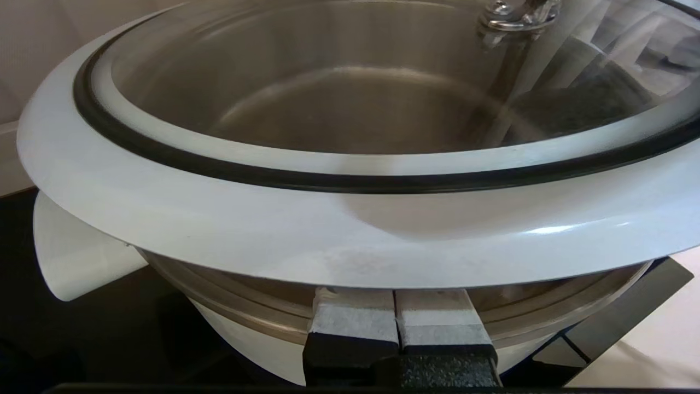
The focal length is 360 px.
In this photo, does the point at <128, 371> lie less than 50 centimetres from the point the shot was taken from? Answer yes or no. Answer: yes
How do the point at <61, 357> and the point at <12, 117> compare, which is closer to the camera? Answer: the point at <61, 357>
I'm trying to figure out how much farther back the point at <18, 23> is than the point at <60, 336>. Any idea? Answer: 7.2 centimetres
What distance separates the point at <128, 371> from the point at <203, 370>? Answer: 4.8 centimetres
What's the depth to the point at <203, 370>? Answer: 22.0 centimetres
At what distance from the camera does the point at <583, 344> appear? Answer: 23.5 centimetres
